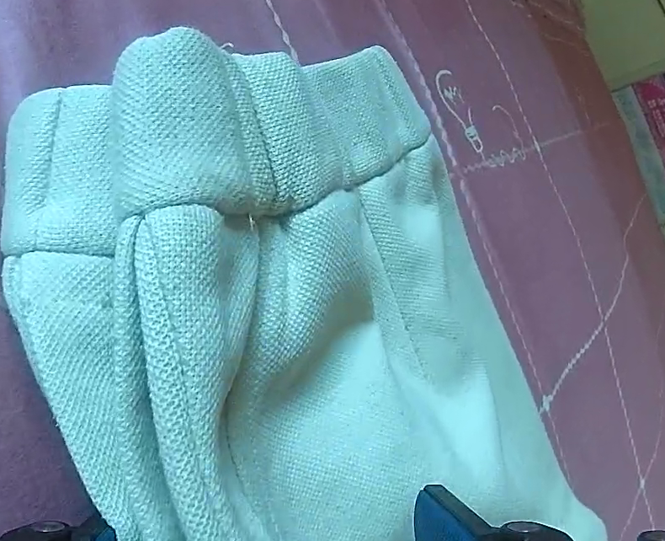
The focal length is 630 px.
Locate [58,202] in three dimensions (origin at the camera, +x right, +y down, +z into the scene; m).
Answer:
(-0.052, -0.014, 0.112)

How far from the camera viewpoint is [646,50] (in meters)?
1.562

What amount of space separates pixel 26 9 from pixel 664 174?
6.009 feet

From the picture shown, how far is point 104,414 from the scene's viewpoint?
10.6 cm

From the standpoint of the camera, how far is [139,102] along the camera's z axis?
0.382 ft

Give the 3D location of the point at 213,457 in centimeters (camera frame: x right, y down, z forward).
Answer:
(-2.1, 3.3, 10.9)

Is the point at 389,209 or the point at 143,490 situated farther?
the point at 389,209

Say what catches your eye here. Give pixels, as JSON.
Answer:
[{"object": "pants", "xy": [285, 313]}]

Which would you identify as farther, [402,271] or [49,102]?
[402,271]

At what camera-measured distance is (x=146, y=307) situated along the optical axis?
4.34 inches

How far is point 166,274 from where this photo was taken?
11.2cm

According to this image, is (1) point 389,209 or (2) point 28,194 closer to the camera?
(2) point 28,194

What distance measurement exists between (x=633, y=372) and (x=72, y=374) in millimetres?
440

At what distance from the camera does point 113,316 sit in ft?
0.364

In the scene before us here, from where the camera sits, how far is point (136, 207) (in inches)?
4.46

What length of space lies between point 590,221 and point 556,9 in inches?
26.44

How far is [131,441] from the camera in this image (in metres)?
0.107

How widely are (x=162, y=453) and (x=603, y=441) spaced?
1.012ft
